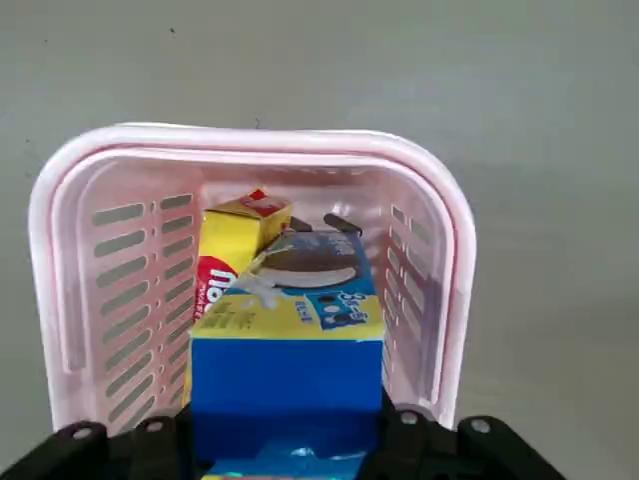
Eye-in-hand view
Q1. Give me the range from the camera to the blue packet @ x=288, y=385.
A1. 117 millimeters.

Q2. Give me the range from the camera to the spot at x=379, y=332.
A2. 120 millimeters.

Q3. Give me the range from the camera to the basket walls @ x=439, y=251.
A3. 169 millimeters.

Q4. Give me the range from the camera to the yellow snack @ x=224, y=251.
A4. 233 millimeters.

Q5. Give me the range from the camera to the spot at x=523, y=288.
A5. 318 millimeters.

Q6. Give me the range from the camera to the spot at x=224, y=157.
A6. 161 millimeters.

